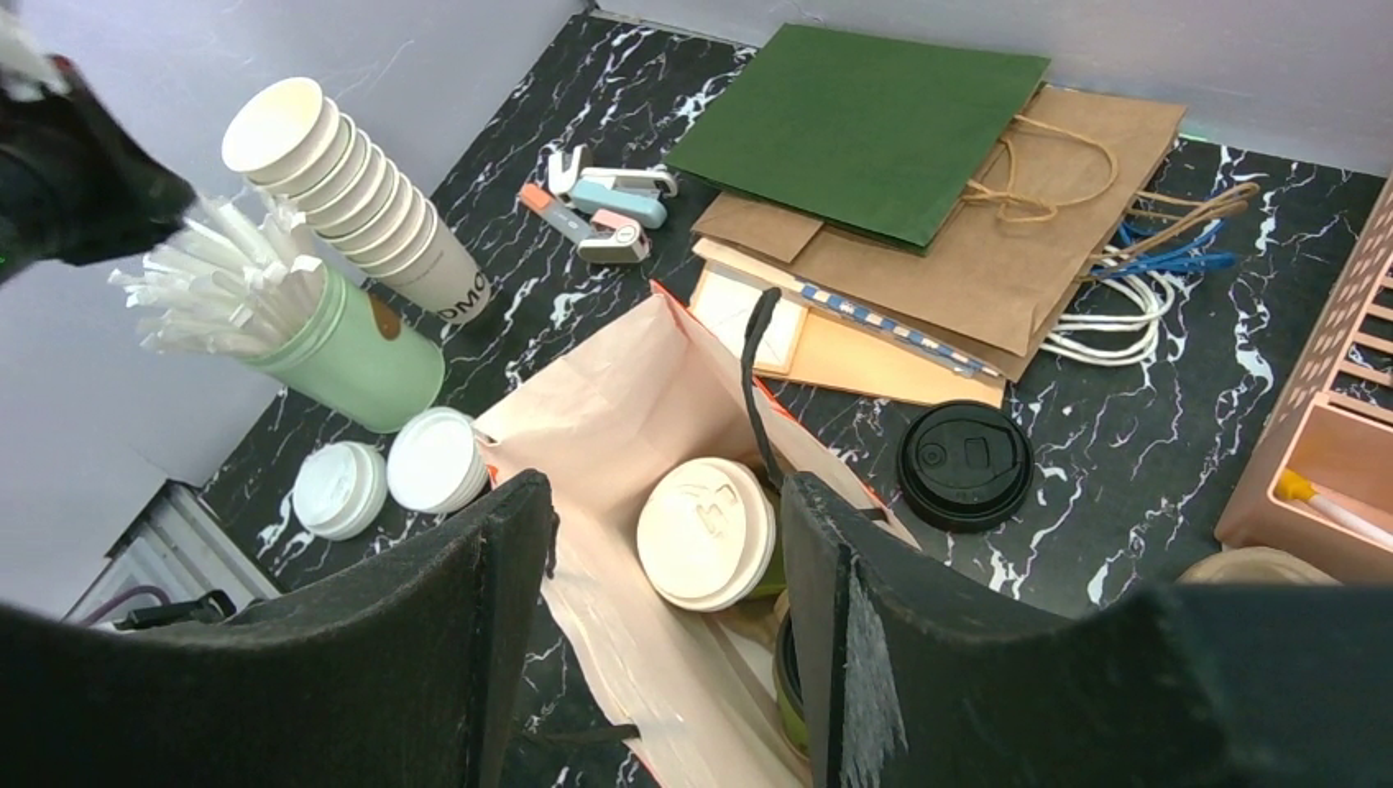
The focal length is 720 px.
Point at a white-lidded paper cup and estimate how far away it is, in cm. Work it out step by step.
Position in the image: (708, 534)
Edge pixels: (674, 470), (738, 599)
Size in pixels = √((738 - 674)² + (599 - 470)²) = 144 px
True size ≈ 8.4 cm
Depth = focal length × true size / size in pixels = 720 × 8.4 / 144 = 42.0 cm
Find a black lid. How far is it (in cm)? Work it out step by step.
Position in the image: (965, 463)
Edge pixels: (897, 467), (1032, 467)
Size in pixels = 1032 - 897 = 135 px
True size ≈ 8.6 cm
Depth = focal length × true size / size in pixels = 720 × 8.6 / 135 = 45.9 cm
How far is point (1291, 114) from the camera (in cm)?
51.6
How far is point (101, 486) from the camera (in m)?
0.695
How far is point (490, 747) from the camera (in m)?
0.104
